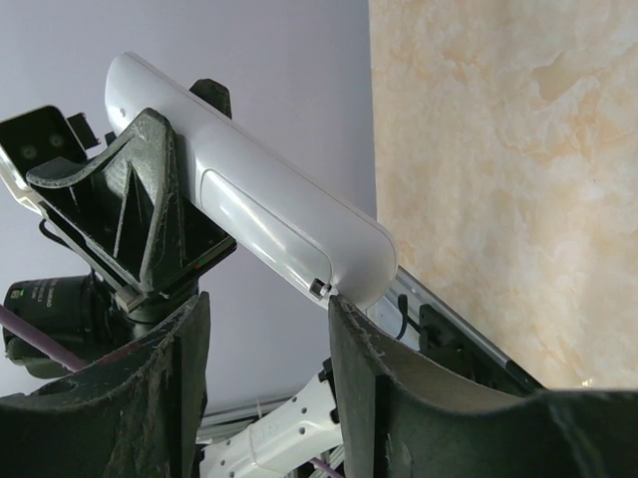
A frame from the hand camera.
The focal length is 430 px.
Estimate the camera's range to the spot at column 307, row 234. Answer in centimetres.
approx. 14.4 cm
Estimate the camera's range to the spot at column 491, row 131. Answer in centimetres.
approx. 38.4 cm
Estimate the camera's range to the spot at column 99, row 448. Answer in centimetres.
approx. 5.4 cm
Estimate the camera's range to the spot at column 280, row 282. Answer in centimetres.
approx. 71.7 cm
